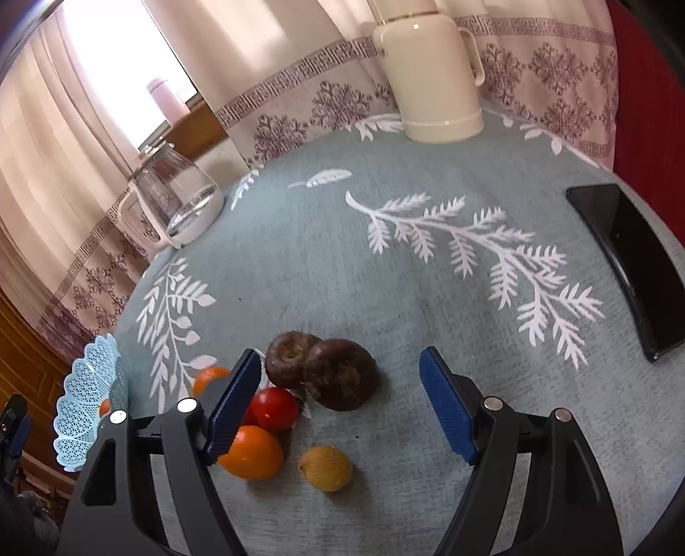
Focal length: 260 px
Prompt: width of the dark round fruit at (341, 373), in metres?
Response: 0.04 m

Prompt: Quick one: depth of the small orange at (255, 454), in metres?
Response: 0.12 m

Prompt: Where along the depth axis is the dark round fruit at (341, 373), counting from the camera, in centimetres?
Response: 14 cm

